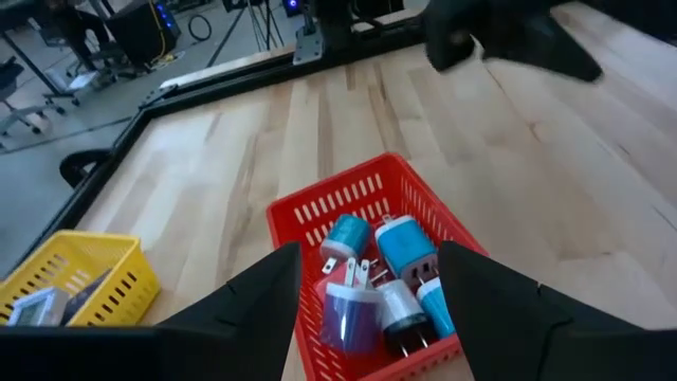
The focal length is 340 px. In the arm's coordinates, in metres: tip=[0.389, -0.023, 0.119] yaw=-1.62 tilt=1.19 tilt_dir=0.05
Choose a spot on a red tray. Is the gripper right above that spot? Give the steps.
Red tray: at (379, 189)
Spot straight below the gripper: (409, 361)
Offset right in the picture: about -0.006 m
Offset up in the picture: about 0.146 m
Picture right, in the arm's axes = (cos(yaw), sin(yaw)) = (cos(-1.62), sin(-1.62)) = (-0.049, -0.999)
Picture up, in the arm's axes = (-sin(yaw), cos(yaw)) = (0.999, -0.049)
Move = offset right * picture right + offset up * picture up = -0.006 * (-0.049, -0.999) + 0.146 * (0.999, -0.049) = (0.146, -0.001) m
Goal = tip + move = (0.389, -0.023) + (0.146, -0.001) = (0.535, -0.024) m
Distance to move = sqrt(0.146^2 + (-0.001)^2) = 0.146 m
Lined up (within 0.02 m)? 0.146 >= 0.02, so no
